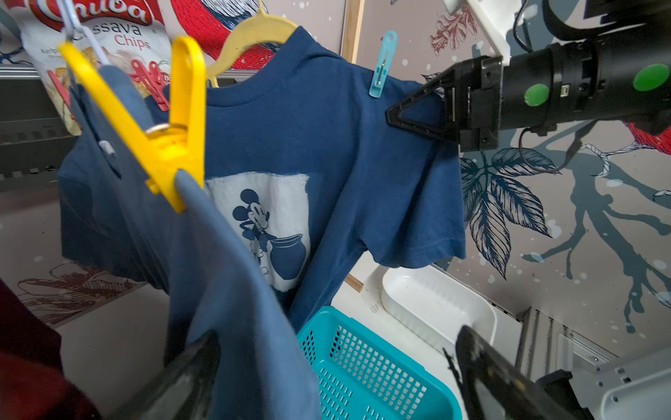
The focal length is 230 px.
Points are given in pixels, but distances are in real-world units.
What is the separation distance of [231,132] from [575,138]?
0.652 m

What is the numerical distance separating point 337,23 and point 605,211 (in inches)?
31.01

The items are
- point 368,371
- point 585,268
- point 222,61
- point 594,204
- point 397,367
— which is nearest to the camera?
point 222,61

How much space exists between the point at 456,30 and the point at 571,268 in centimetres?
59.4

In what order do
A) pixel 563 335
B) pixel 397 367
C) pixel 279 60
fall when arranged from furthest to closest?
pixel 563 335, pixel 397 367, pixel 279 60

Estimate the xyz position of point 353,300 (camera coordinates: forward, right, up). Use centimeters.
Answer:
(58.8, 4.8, -22.1)

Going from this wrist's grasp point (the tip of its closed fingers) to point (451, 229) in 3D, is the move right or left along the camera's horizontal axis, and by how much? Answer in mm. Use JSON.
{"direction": "right", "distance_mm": 128}

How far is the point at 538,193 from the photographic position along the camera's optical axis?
55.2 centimetres

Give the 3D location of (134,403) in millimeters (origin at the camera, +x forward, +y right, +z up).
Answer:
(63, -54, -50)

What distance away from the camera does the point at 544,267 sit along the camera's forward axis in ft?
1.944

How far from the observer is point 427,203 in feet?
0.839

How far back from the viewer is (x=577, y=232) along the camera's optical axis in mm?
530

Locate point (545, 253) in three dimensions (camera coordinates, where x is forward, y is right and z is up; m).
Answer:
(0.582, 0.523, -0.112)

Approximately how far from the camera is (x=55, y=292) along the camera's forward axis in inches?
18.68

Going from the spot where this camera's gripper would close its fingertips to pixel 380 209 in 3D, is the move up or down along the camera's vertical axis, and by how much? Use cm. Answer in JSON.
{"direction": "up", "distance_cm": 4.6}

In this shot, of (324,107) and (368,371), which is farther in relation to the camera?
(368,371)

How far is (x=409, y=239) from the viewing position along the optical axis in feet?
0.881

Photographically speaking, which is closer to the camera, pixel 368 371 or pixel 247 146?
pixel 247 146

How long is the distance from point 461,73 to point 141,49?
438 mm

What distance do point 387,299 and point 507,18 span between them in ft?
1.652

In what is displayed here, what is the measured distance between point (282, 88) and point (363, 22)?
604 millimetres

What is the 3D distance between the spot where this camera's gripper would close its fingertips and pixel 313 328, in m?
0.345

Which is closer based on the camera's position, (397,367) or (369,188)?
(369,188)

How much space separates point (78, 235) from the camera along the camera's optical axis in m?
0.350

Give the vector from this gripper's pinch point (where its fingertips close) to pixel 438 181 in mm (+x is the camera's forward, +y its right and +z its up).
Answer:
(156, 111, 74)

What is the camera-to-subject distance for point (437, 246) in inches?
10.24

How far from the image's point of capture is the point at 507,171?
58.0cm
